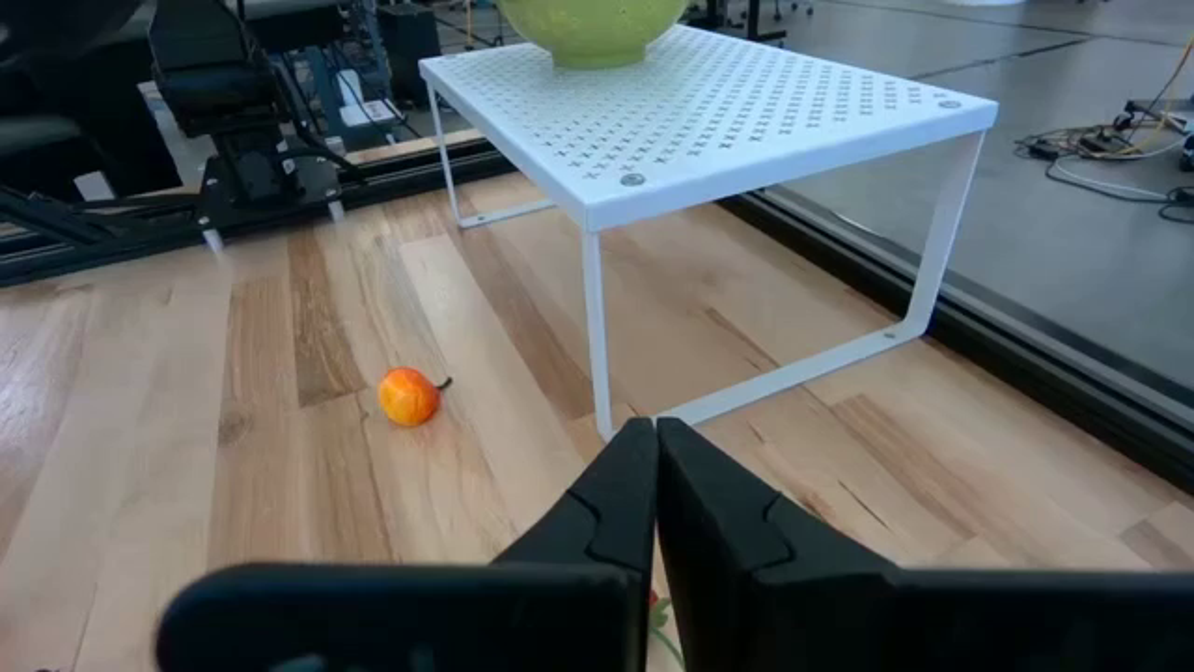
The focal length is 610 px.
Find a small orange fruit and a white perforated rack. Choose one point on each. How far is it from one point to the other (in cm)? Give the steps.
Small orange fruit: pixel (407, 394), depth ≈ 32.5 cm
White perforated rack: pixel (657, 137), depth ≈ 28.0 cm
Gap across the image ≈ 18.0 cm
Depth gap = 32.5 − 28.0 = 4.5 cm
Straight-line distance = √(gap across the image² + depth gap²) = √(18.0² + 4.5²) = 18.6 cm
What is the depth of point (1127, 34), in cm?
413.0
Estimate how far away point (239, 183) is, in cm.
53.2
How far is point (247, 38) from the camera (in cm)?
47.7
